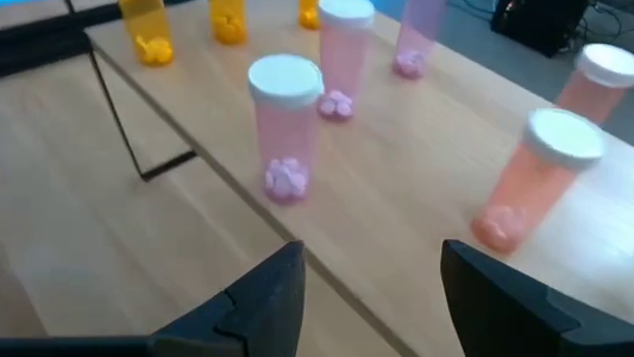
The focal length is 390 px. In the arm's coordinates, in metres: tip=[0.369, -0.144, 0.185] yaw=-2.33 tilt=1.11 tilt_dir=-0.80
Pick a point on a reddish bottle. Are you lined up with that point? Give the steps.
Reddish bottle: pixel (611, 69)
Going straight down, the gripper lands at: (362, 325)
Error right in the image ~ 0.105 m
Error up in the image ~ 0.091 m
Image right, in the arm's axes = (cos(yaw), sin(yaw)) = (cos(-2.33), sin(-2.33)) = (-0.688, -0.725)
Image up, in the arm's axes = (-sin(yaw), cos(yaw)) = (0.725, -0.688)
Move = error right * image right + error up * image up = 0.105 * (-0.688, -0.725) + 0.091 * (0.725, -0.688) = (-0.006, -0.139) m
New position = tip + move = (0.369, -0.144) + (-0.006, -0.139) = (0.363, -0.283) m
Distance to move = sqrt((-0.006)**2 + (-0.139)**2) = 0.139 m
Lined up (within 0.02 m)? 0.139 >= 0.02, so no
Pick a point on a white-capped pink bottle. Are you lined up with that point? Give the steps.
White-capped pink bottle: pixel (344, 10)
Going straight down, the gripper lands at: (362, 325)
Error right in the image ~ -0.012 m
Error up in the image ~ 0.119 m
Image right, in the arm's axes = (cos(yaw), sin(yaw)) = (cos(-2.33), sin(-2.33)) = (-0.688, -0.725)
Image up, in the arm's axes = (-sin(yaw), cos(yaw)) = (0.725, -0.688)
Move = error right * image right + error up * image up = -0.012 * (-0.688, -0.725) + 0.119 * (0.725, -0.688) = (0.095, -0.073) m
New position = tip + move = (0.369, -0.144) + (0.095, -0.073) = (0.464, -0.217) m
Distance to move = sqrt(0.095**2 + (-0.073)**2) = 0.120 m
Lined up (within 0.02 m)? 0.120 >= 0.02, so no
